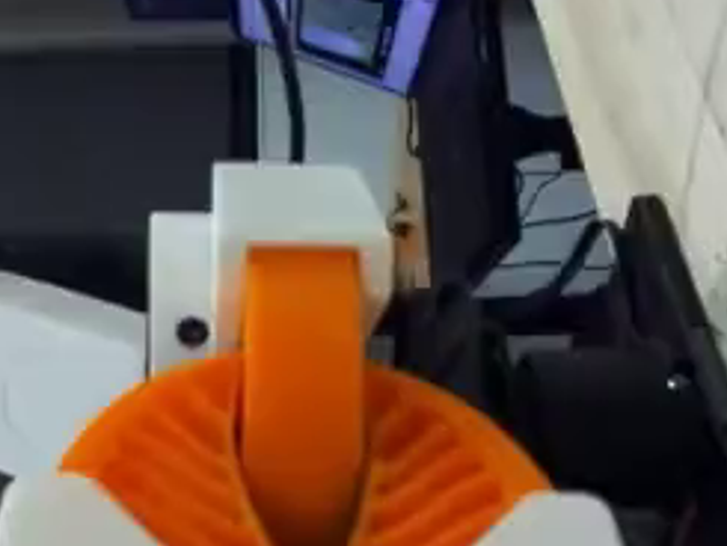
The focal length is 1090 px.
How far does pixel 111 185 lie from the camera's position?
15.028ft

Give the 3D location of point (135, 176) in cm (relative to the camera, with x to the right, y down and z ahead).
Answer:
(-99.0, -41.7, 464.1)

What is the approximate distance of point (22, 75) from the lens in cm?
498.4

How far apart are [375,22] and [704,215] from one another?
759 millimetres

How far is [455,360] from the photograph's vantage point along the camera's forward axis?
0.375m

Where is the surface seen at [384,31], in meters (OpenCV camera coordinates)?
(0.020, -0.258, 1.169)

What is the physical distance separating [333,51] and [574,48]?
638 millimetres

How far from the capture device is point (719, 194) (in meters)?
0.431

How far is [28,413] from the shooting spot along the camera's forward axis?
320 millimetres

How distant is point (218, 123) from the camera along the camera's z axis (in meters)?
4.934

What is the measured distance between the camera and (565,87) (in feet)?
2.209

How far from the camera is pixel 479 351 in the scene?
1.277ft

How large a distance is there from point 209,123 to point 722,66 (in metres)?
4.616

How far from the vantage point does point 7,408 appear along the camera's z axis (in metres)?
0.323

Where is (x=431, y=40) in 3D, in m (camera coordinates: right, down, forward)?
(0.069, -0.242, 1.144)
